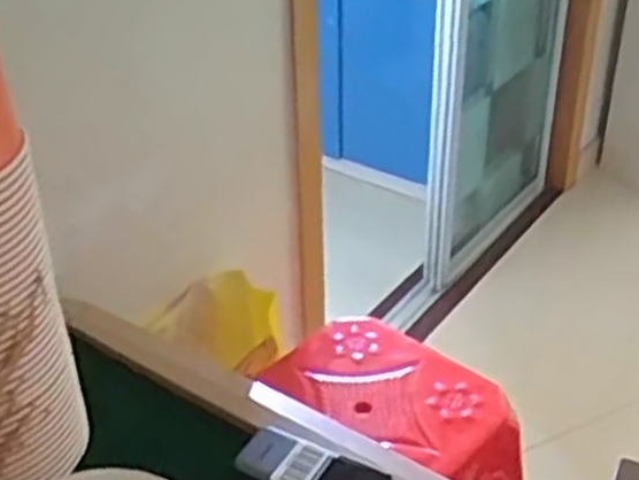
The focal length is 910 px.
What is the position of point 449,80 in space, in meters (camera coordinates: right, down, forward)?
(0.309, -0.376, 2.123)

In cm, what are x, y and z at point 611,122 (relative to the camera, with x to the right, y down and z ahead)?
(91.5, -36.8, 277.2)

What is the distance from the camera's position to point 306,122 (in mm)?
1464

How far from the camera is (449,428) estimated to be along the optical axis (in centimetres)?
108.0

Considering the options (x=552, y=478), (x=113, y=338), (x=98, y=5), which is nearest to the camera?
(x=113, y=338)

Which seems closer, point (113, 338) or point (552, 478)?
point (113, 338)

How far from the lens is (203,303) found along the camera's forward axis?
1375mm

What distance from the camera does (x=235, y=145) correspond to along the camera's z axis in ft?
4.741

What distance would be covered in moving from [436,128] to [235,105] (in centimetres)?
90.8

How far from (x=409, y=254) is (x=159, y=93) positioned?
3.645 ft

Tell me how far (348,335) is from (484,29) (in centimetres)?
112.8

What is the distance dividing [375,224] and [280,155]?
984mm

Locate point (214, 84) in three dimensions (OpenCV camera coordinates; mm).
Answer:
(-157, -238, 1406)

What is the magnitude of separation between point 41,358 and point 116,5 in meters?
0.733

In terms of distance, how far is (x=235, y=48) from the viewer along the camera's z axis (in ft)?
4.542

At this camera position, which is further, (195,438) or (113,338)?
(113,338)

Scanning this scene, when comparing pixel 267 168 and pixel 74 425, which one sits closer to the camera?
pixel 74 425

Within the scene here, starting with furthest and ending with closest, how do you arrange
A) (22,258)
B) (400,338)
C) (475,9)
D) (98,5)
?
(475,9)
(98,5)
(400,338)
(22,258)

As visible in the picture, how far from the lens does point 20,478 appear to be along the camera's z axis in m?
0.774

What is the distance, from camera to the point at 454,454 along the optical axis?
41.12 inches

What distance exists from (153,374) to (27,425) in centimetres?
18.1

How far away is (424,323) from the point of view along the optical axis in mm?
2318

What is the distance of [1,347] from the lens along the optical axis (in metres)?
0.717
